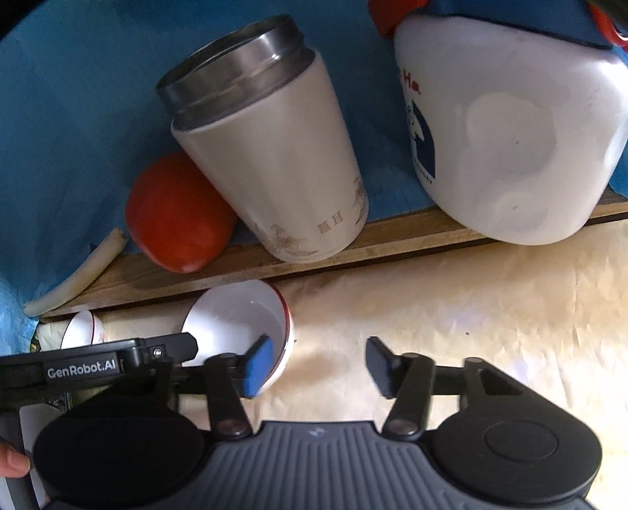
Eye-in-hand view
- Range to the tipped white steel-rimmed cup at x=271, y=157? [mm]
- 97 mm
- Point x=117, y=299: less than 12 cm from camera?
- no
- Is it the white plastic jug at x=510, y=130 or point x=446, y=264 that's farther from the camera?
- point x=446, y=264
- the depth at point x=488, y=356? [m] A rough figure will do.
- 0.15 m
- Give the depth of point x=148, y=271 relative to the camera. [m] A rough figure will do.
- 0.20 m
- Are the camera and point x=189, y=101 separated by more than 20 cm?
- no
